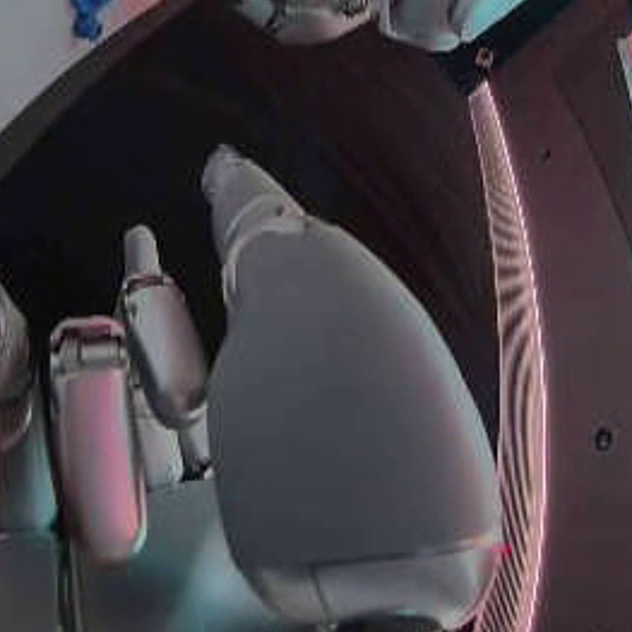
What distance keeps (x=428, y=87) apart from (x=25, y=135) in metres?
2.173

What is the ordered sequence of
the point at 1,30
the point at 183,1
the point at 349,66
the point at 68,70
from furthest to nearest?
the point at 349,66
the point at 183,1
the point at 68,70
the point at 1,30

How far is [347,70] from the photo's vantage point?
124.3cm

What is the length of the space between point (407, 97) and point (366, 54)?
28.9 centimetres

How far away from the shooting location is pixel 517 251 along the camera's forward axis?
5.295 feet

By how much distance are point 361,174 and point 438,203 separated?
0.532m

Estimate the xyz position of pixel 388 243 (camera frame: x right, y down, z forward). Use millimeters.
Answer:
(249, -191, 1096)

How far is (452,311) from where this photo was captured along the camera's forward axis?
1.295m

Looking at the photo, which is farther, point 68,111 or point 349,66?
point 349,66

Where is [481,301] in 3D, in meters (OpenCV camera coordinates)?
(0.802, -0.044, 1.492)

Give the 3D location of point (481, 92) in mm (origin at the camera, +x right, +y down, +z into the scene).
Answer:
(1446, -1403, 2307)

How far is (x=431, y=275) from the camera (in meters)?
1.242

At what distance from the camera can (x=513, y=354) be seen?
1.436m

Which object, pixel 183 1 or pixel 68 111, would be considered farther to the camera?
pixel 183 1

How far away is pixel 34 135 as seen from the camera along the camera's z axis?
21.5cm

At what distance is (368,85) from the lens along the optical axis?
1.329 meters

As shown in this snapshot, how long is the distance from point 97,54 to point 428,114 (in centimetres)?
181.7

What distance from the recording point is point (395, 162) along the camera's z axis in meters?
1.273

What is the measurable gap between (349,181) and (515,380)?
106.1cm

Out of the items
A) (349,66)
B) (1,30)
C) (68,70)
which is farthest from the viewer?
(349,66)

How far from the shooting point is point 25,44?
0.435 feet

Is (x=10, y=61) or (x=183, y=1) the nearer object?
(x=10, y=61)

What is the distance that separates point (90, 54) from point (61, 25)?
0.085m
